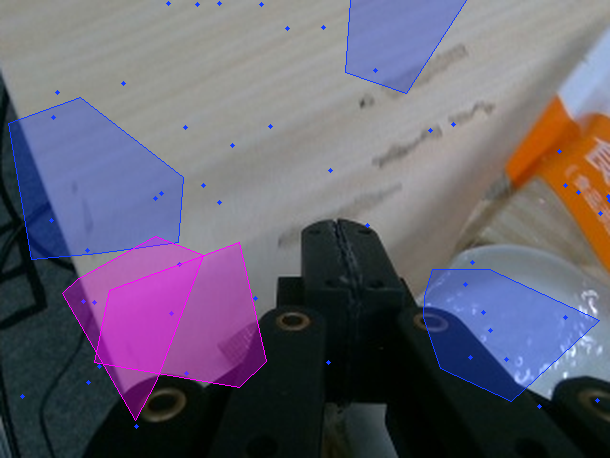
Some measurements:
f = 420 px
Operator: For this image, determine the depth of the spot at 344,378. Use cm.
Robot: Somewhere near 8.4cm.
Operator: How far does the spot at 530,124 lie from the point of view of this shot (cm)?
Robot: 15.8cm.
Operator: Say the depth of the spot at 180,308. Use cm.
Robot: Depth: 14.1cm.
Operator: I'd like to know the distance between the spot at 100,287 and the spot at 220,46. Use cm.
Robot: Looks like 10.8cm.
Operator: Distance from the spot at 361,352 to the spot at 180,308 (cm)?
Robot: About 7.9cm apart.
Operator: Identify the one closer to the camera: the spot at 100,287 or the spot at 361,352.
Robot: The spot at 361,352 sits closer.
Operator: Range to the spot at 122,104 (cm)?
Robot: Roughly 16.6cm.
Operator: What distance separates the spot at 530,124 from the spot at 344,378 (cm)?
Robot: Close to 12.8cm.
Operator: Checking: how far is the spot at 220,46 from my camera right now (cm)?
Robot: Close to 17.3cm.
